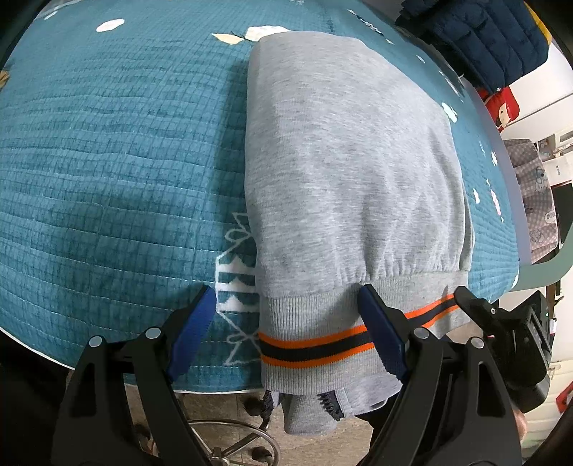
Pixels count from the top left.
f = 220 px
Question: Check: the point at [282, 258] nearer than 13 centimeters to camera? Write 1 for yes and 0 for no.
Answer: 1

Question: At which pixel can you see a teal quilt, and how far away, in cm?
Answer: [117, 151], 10.3 centimeters

